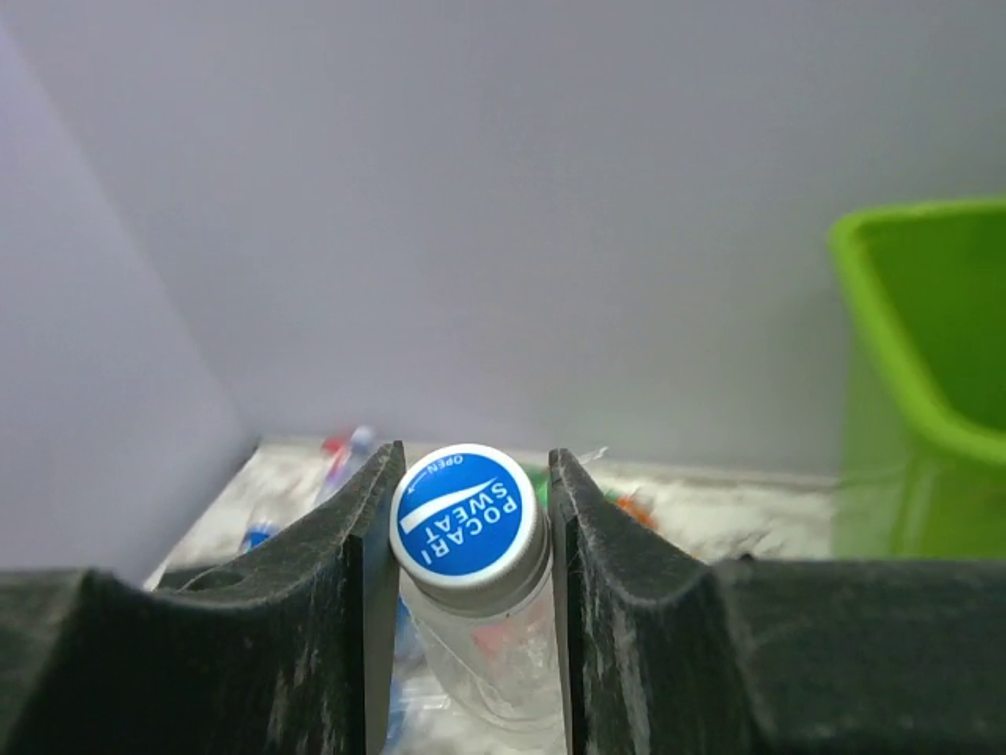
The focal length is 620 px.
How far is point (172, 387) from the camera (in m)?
0.935
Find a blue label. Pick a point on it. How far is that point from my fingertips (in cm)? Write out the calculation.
Where the fingertips would meet: pixel (483, 463), depth ~ 14.9 cm
Blue label: pixel (459, 510), depth ~ 11.6 cm
Forward = object depth - fingertip depth = 11.6 - 14.9 = -3.3 cm
Right of the fingertips ~ -0.3 cm
Down from the fingertips ~ 0.5 cm
Total distance = sqrt(forward**2 + right**2 + down**2) = sqrt((-3.3)**2 + (-0.3)**2 + 0.5**2) = 3.4 cm
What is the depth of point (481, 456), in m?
0.121
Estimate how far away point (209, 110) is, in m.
0.719
